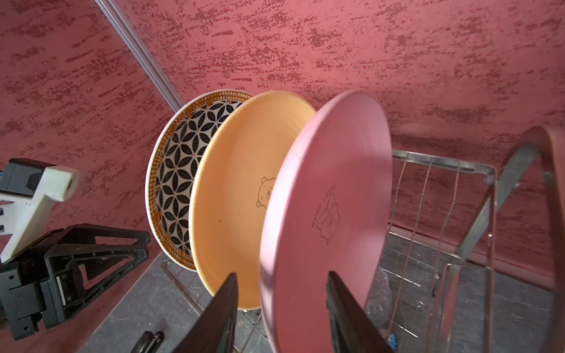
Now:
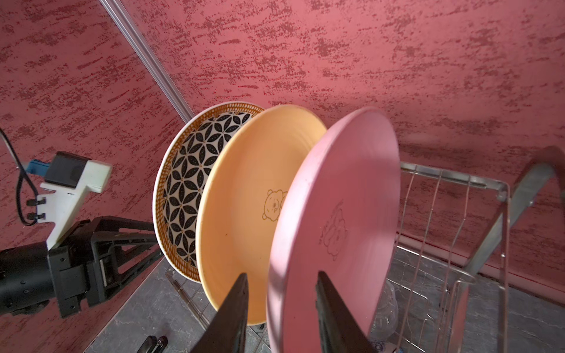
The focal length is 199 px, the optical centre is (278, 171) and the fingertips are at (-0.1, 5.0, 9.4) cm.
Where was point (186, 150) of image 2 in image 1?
[179, 138]
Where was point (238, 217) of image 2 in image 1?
[232, 204]
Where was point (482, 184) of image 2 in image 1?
[471, 168]
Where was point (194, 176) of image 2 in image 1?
[187, 166]
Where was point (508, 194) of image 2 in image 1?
[495, 177]
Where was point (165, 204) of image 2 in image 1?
[158, 192]
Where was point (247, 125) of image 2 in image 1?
[237, 111]
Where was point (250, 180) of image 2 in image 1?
[244, 167]
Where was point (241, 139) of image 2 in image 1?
[231, 126]
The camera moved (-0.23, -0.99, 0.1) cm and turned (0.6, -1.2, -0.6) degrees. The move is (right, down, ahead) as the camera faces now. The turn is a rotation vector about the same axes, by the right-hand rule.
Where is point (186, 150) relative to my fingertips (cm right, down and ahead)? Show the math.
Match in image 1: (179, 138)
Lens distortion: small, but non-square pixels can throw off triangulation
Depth ≈ 20.1 cm
Right of the camera = (x − centre x) × depth / focal length = (186 − 278) × 20.1 / 199 = -9.3 cm
Down from the camera = (y − centre y) × depth / focal length = (150 − 171) × 20.1 / 199 = -2.1 cm
Offset = (right, down, depth) − fingertips = (-9.3, -2.1, 20.1) − (-0.1, 5.0, 9.4) = (-9.2, -7.1, 10.7) cm
Would closing now pinch that exact spot? no
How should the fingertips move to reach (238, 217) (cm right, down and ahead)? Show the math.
Match in image 1: (232, 204)
Lens distortion: small
Without the rotation = (232, 204) rotated by (-0.6, 1.2, 0.6) degrees = (236, 206)
Parallax in y = 206 − 217 = -11 px
Pixels from centre = 206 − 171 = 35 px
Depth = (focal length × move down − pixels from centre × move ahead) / parallax = (199 × (-0.99) − 35 × 0.1) / (-11) = (-197.01 − 3.5) / (-11) = -200.51 / (-11) = 18.2 cm
Right of the camera ≈ -3.7 cm
Down from the camera ≈ 3.9 cm
Offset = (right, down, depth) − fingertips = (-3.7, 3.9, 18.2) − (-0.1, 5.0, 9.4) = (-3.6, -1.1, 8.8) cm
Would closing now pinch that exact spot? no
